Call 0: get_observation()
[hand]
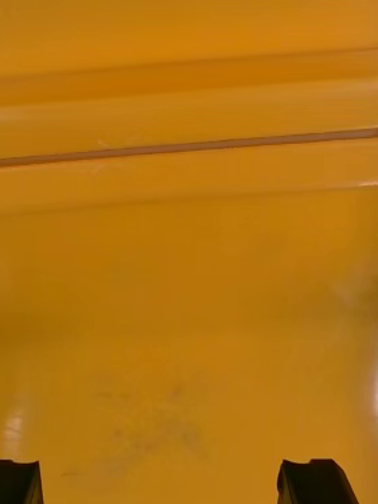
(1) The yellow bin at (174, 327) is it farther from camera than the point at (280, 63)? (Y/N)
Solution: Y
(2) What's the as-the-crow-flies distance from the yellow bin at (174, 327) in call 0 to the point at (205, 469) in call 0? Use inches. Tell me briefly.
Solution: I get 3.4 in.
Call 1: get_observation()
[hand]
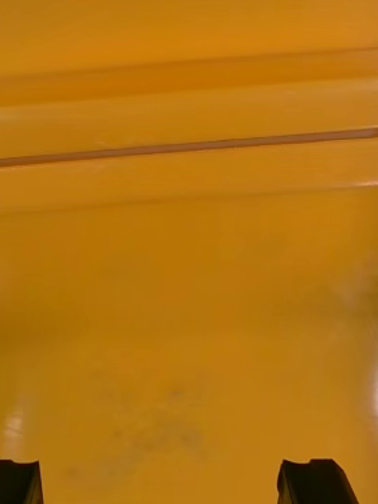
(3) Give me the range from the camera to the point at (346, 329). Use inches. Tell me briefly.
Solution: Estimated at 10.1 in.
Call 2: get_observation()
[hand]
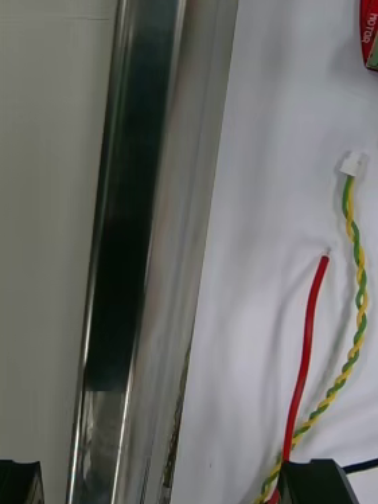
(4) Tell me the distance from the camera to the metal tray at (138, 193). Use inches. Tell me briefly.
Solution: 3.7 in or so.
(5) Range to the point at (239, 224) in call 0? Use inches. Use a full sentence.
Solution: The camera is 9.2 in from the point at (239, 224) in call 0.
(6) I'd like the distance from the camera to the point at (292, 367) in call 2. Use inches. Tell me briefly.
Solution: Looks like 5.5 in.
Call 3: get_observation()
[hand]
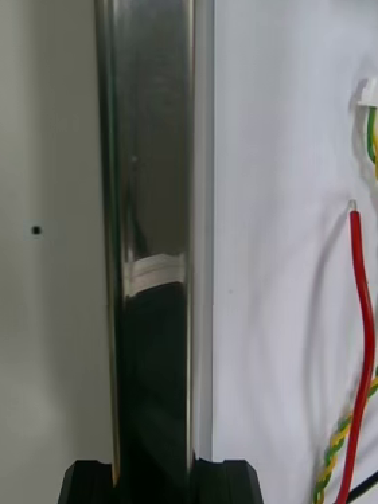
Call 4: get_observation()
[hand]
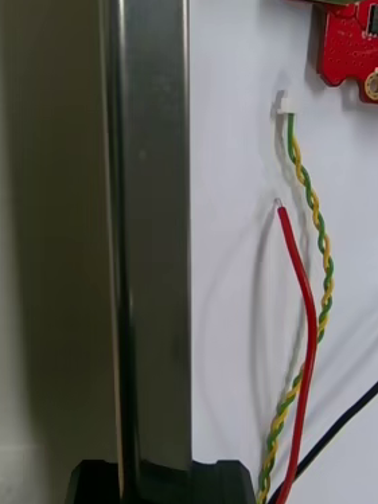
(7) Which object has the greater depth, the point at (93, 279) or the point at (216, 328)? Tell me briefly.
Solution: That would be the point at (216, 328).
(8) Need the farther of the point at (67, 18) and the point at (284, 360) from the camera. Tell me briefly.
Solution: the point at (284, 360)
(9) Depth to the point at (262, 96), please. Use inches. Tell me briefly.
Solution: 4.8 in.
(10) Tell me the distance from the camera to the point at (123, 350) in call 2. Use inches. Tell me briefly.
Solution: I'd say 4.2 in.
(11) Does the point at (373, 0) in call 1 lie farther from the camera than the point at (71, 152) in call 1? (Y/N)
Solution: Y
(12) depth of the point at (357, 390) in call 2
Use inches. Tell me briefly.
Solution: Approximately 5.5 in.
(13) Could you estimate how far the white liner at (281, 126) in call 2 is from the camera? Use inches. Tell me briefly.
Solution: Depth: 4.7 in.
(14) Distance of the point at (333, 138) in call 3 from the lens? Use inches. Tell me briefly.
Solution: It's 4.9 in away.
